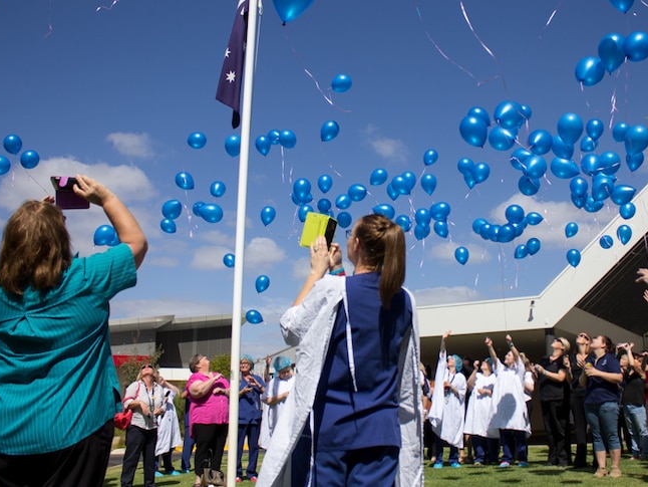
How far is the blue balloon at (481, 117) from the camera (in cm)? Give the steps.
Edge pixels: (468, 110), (492, 122)
True size ≈ 37.1 cm
Apparent size = √((492 - 468)² + (122 - 110)²) = 27 px
Focal length ≈ 690 px
Distance = focal length × true size / apparent size = 690 × 37.1 / 27 = 948.1 cm
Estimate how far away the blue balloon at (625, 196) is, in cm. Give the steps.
Edge pixels: (610, 194), (635, 194)
True size ≈ 35.7 cm
Apparent size = 635 - 610 = 25 px
Distance = focal length × true size / apparent size = 690 × 35.7 / 25 = 985.3 cm
